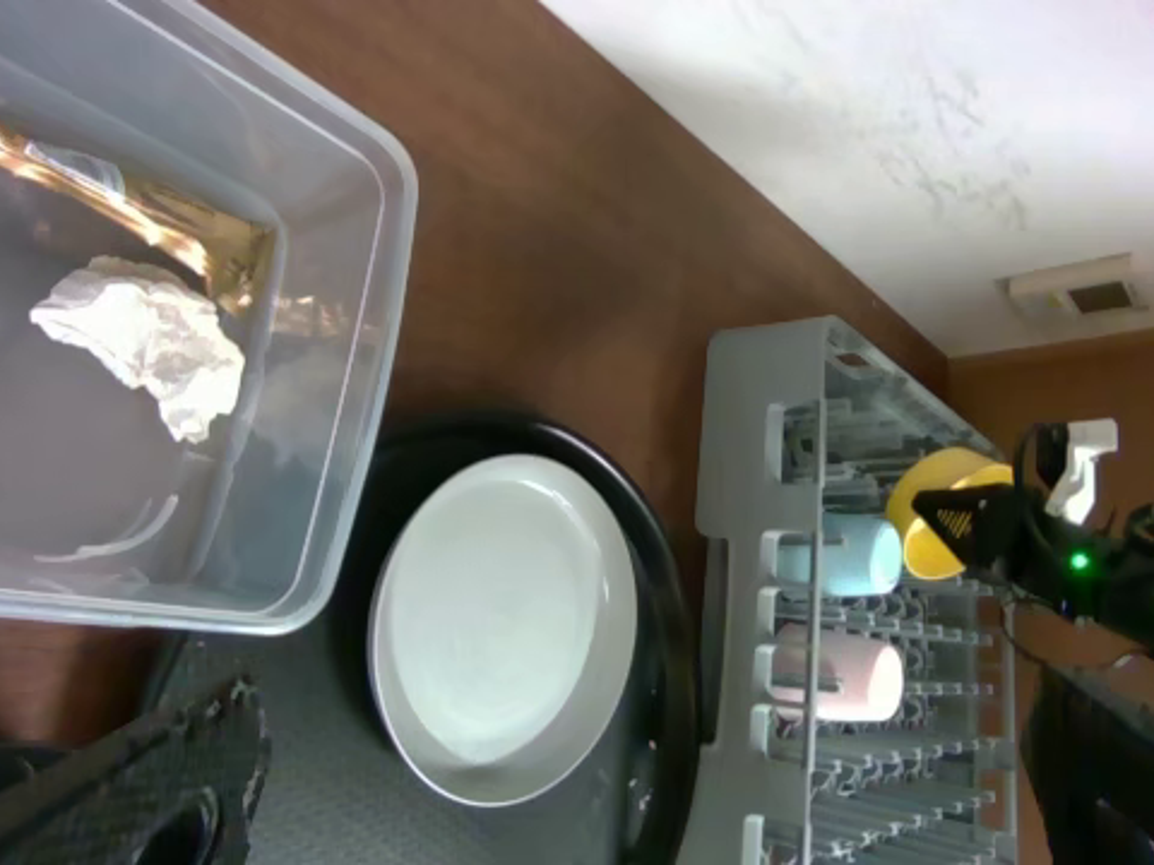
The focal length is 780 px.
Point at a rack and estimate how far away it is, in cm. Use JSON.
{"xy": [881, 784], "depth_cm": 70.8}
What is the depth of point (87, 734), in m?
0.291
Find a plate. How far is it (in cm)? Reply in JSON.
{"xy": [508, 597], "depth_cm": 44.8}
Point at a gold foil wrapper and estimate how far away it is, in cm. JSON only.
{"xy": [212, 241], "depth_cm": 31.0}
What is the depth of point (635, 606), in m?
0.506
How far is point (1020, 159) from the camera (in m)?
0.656
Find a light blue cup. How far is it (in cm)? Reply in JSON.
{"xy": [866, 551], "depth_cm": 59.5}
